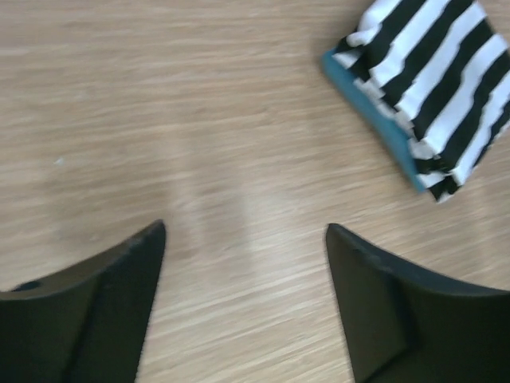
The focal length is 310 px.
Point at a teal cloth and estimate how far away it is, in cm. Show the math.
Pixel: (386, 128)
Endpoints: (326, 53), (416, 168)
Size in pixels = √((416 - 326)² + (168 - 53)²) = 146 px
Actual size ≈ 13.9 cm
Distance = focal length × actual size / size in pixels = 310 × 13.9 / 146 = 29.5 cm
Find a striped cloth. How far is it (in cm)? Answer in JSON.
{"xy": [429, 60], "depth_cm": 28.4}
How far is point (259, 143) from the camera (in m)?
0.281
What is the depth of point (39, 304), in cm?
6.0
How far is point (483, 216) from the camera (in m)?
0.363
